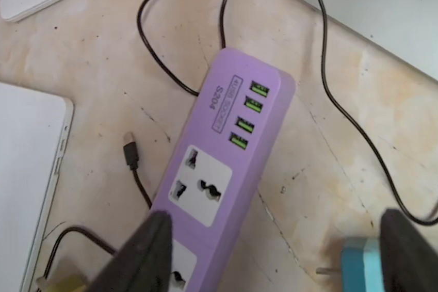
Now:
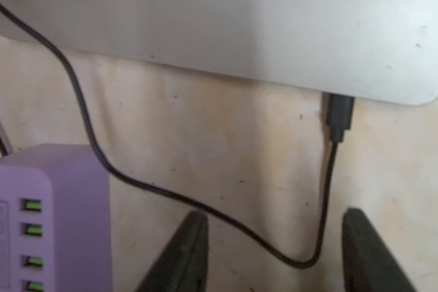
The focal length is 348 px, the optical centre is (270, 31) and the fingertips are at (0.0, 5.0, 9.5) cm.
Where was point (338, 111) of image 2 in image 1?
out of view
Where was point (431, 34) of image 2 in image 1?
out of view
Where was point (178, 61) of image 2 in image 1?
[390, 47]
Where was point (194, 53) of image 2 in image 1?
[406, 48]
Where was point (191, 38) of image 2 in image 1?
[407, 37]
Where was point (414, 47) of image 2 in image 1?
out of view
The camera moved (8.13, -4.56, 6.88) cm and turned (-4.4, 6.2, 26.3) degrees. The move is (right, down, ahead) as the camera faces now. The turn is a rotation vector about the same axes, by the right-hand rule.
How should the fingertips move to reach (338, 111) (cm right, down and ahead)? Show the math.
Same point in image 1: out of view, so can't triangulate
Estimated depth ≈ 12.8 cm
Right of the camera ≈ 2.5 cm
Down from the camera ≈ 2.7 cm
From the fingertips = (right, down, depth) − fingertips = (2.5, 2.7, 12.8) − (0.0, 5.0, 9.5) = (2.5, -2.3, 3.3) cm
Between the fingers? no
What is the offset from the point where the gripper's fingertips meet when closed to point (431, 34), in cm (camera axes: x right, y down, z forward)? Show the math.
Same point in image 1: out of view, so can't triangulate
Estimated depth ≈ 11.7 cm
Right of the camera = (x − centre x) × depth ÷ focal length = (431 − 270) × 11.7 ÷ 348 = 5.4 cm
Down from the camera = (y − centre y) × depth ÷ focal length = (34 − 31) × 11.7 ÷ 348 = 0.1 cm
From the fingertips = (right, down, depth) − fingertips = (5.4, 0.1, 11.7) − (0.0, 5.0, 9.5) = (5.4, -4.9, 2.2) cm
Between the fingers? no
